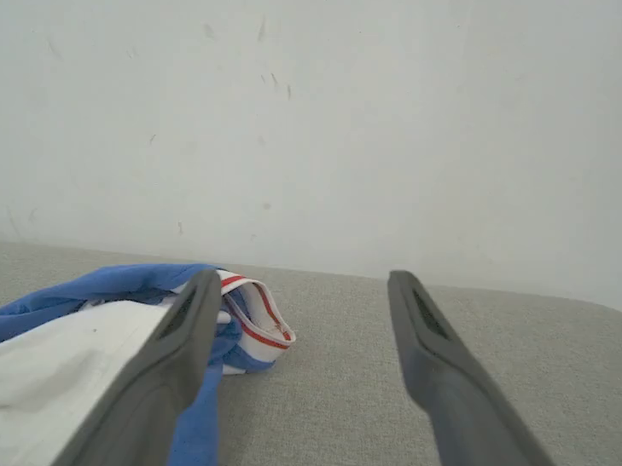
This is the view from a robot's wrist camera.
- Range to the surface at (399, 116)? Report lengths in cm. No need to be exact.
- 52 cm.
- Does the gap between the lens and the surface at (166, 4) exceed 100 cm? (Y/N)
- N.
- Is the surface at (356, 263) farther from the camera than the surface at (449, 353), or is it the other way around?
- The surface at (356, 263).
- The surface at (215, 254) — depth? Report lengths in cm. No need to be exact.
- 63 cm.
